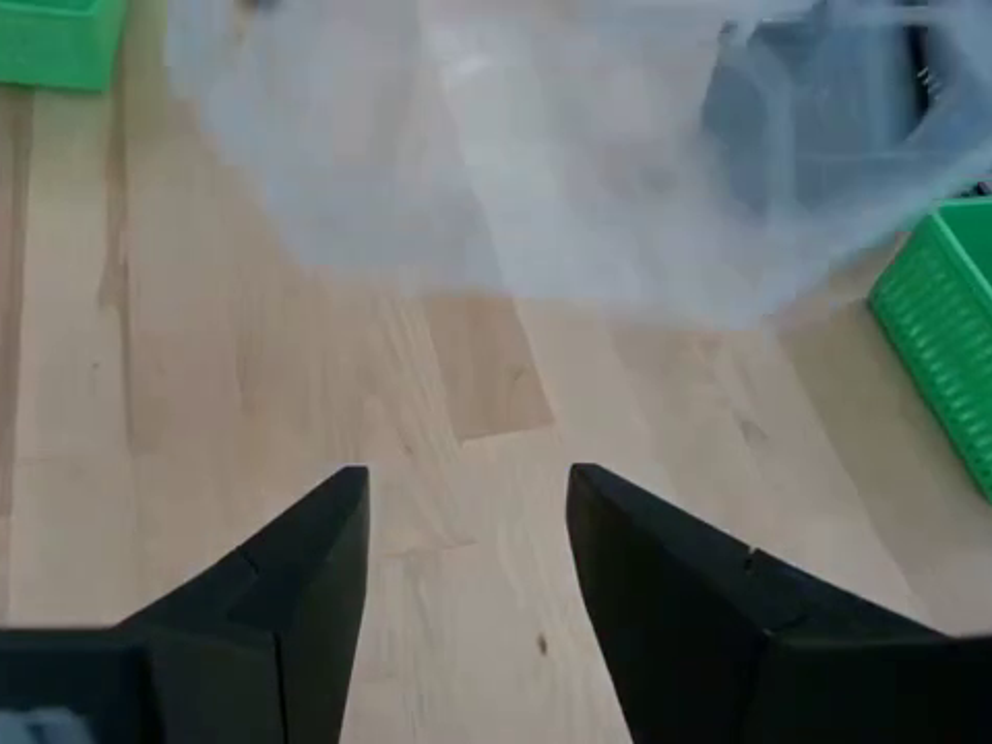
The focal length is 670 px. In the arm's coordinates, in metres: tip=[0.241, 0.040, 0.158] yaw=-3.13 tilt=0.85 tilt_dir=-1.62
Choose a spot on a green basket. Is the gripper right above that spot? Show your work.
Green basket: at (966, 292)
Spot straight below the gripper: (396, 633)
Error right in the picture ≈ 0.262 m
Error up in the picture ≈ 0.147 m
Picture right, in the arm's axes = (cos(yaw), sin(yaw)) = (cos(-3.13), sin(-3.13)) = (-1.000, -0.012)
Picture up, in the arm's axes = (-sin(yaw), cos(yaw)) = (0.012, -1.000)
Move = error right × picture right + error up × picture up = 0.262 × (-1.000, -0.012) + 0.147 × (0.012, -1.000) = (-0.260, -0.150) m
Target = tip + move = (0.241, 0.040) + (-0.260, -0.150) = (-0.019, -0.110) m
Length of the move = √((-0.260)² + (-0.150)²) = 0.300 m
Lined up (within 0.02 m)? 0.300 ≥ 0.02, so no
